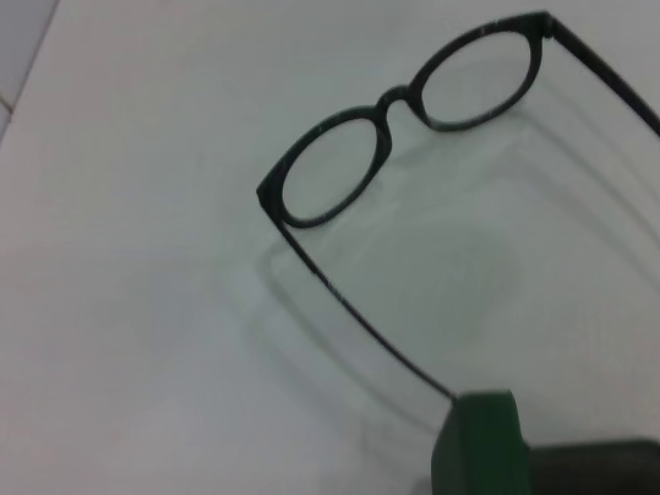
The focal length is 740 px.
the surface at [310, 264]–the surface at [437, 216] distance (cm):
6.2
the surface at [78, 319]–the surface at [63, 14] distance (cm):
21.9
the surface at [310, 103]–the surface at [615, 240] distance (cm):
16.7
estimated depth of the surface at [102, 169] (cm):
40.0
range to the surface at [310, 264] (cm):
33.9
